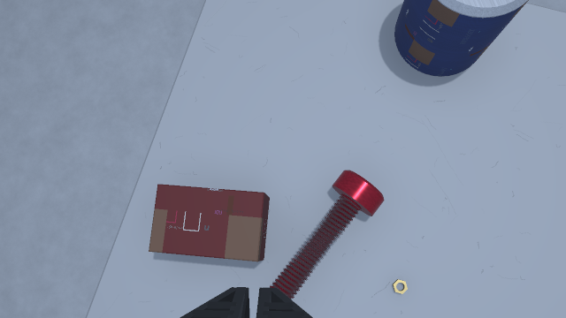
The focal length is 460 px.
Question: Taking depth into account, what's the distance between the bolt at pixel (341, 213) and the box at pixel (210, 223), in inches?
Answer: Roughly 3.8 in in a straight line.

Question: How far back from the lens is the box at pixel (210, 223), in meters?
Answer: The depth is 0.337 m.

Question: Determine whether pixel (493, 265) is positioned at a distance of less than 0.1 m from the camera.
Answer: No

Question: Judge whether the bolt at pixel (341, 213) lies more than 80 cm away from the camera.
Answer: No

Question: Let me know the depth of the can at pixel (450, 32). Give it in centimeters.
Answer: Maybe 30.7 cm.

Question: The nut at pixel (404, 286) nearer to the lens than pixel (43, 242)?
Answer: Yes

